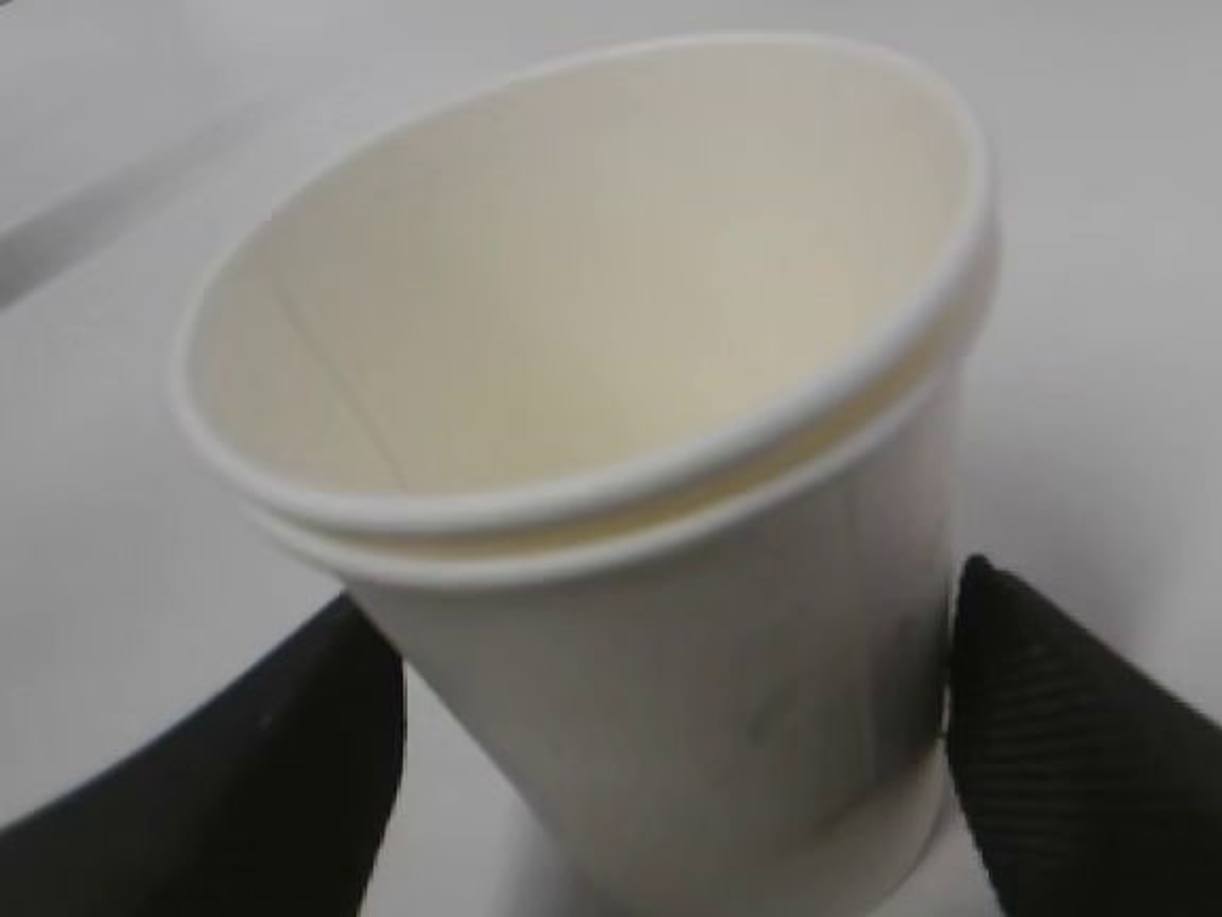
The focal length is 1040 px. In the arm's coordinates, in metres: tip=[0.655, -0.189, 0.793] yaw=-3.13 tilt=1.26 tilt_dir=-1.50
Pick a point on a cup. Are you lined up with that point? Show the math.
Cup: pixel (639, 438)
Going straight down, the gripper lands at: (713, 780)
Error right in the picture ≈ -0.004 m
Error up in the picture ≈ 0.029 m
Picture right, in the arm's axes = (cos(yaw), sin(yaw)) = (cos(-3.13), sin(-3.13)) = (-1.000, -0.012)
Picture up, in the arm's axes = (-sin(yaw), cos(yaw)) = (0.012, -1.000)
Move = error right · picture right + error up · picture up = -0.004 · (-1.000, -0.012) + 0.029 · (0.012, -1.000) = (0.004, -0.029) m
Goal = tip + move = (0.655, -0.189) + (0.004, -0.029) = (0.659, -0.218) m
Length of the move = √(0.004² + (-0.029)²) = 0.029 m
Lined up (within 0.02 m)? 0.029 ≥ 0.02, so no
